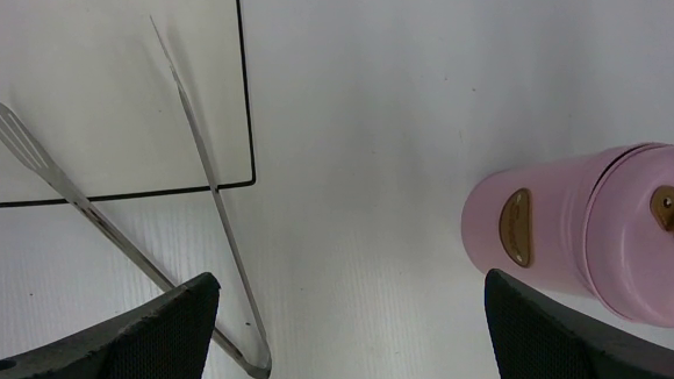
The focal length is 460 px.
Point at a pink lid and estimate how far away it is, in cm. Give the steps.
Pixel: (643, 277)
Edge pixels: (650, 149), (650, 323)
Apparent span = 323 - 149 = 174 px
Physical span: about 10.0 cm
Depth = focal length * physical span / apparent span = 460 * 10.0 / 174 = 26.4 cm
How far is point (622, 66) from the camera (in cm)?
45.9
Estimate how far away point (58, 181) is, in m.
0.331
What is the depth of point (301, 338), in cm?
37.8
